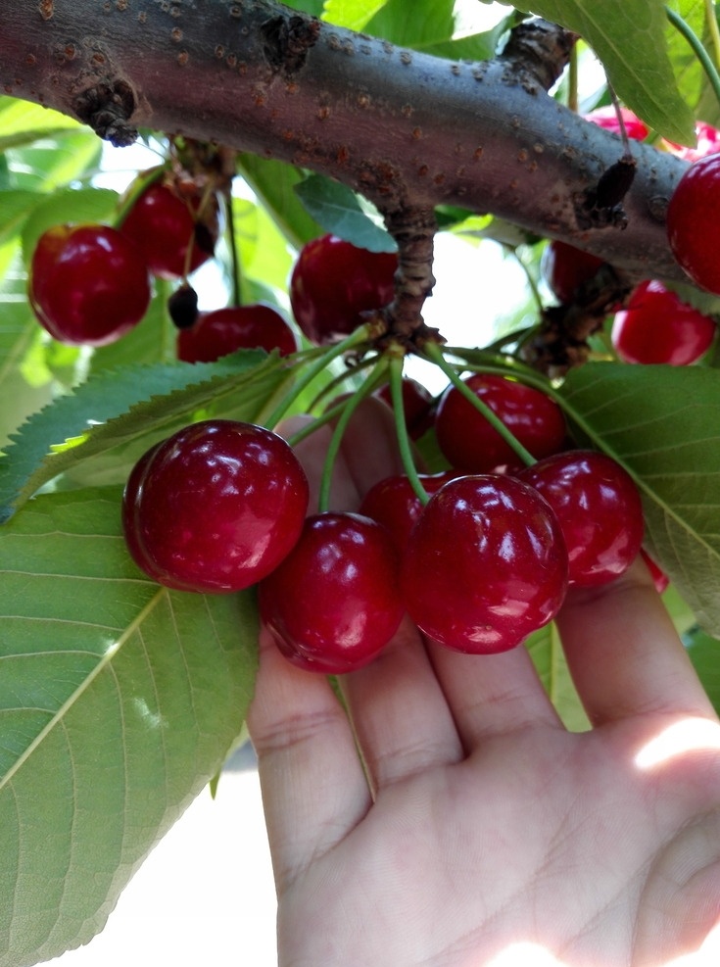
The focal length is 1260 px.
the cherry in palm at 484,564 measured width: 2.4 cm
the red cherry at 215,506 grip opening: 2.5 cm
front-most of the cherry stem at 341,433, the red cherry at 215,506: the red cherry
